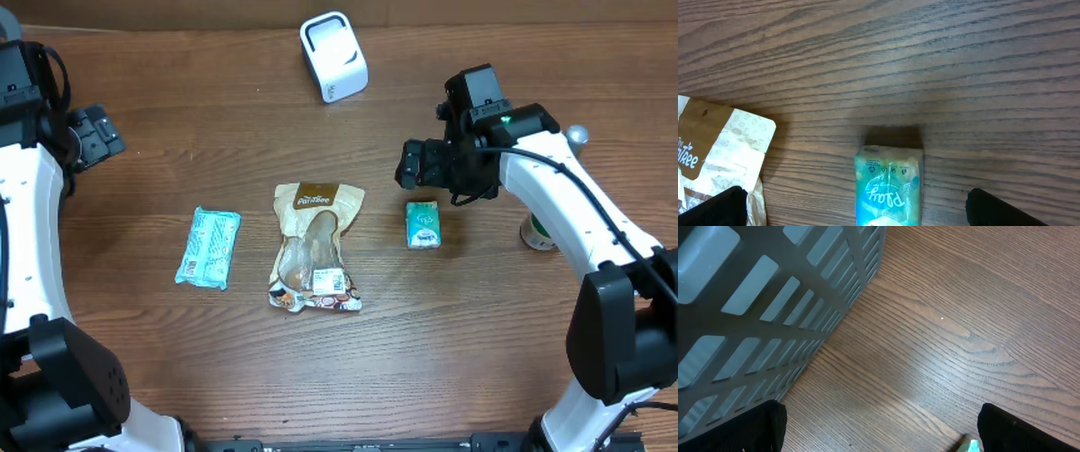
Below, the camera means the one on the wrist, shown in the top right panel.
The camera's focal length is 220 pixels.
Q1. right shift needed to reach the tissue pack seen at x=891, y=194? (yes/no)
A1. yes

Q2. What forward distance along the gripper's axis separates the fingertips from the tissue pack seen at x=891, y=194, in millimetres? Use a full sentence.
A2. In the pointing direction, the distance still to close between the jaws and the tissue pack seen at x=891, y=194 is 43 mm.

